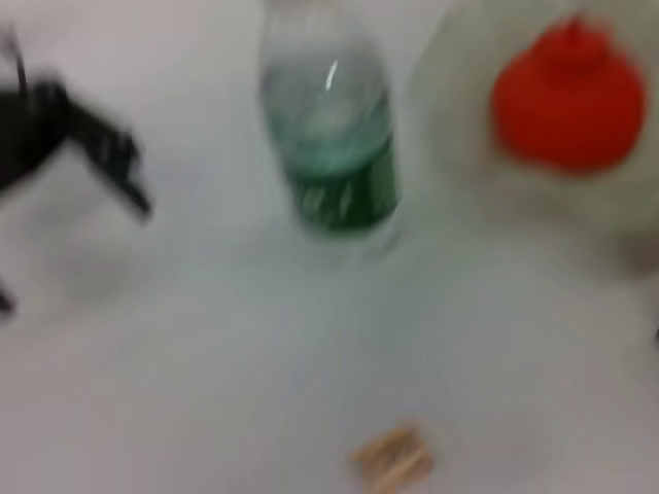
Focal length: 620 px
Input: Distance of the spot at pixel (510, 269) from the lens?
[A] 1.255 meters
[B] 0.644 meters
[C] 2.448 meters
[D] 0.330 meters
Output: [D]
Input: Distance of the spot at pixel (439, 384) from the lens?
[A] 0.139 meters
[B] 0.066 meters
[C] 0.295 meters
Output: [C]
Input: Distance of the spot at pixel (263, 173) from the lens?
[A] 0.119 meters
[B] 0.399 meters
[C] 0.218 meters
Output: [B]
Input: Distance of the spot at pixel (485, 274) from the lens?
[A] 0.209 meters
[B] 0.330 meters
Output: [B]
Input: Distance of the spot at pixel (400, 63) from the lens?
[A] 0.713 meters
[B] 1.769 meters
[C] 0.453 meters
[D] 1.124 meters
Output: [C]
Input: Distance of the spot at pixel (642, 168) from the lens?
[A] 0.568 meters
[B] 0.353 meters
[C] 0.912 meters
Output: [B]
